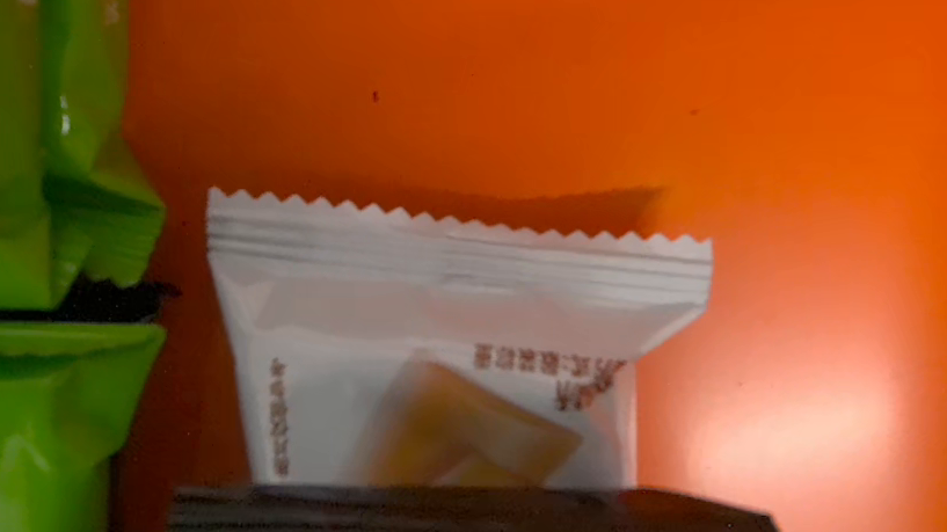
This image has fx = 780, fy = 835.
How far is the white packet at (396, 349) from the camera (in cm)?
9.0
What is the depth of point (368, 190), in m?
0.098
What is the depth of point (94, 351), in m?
0.077
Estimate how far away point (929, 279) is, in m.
0.098
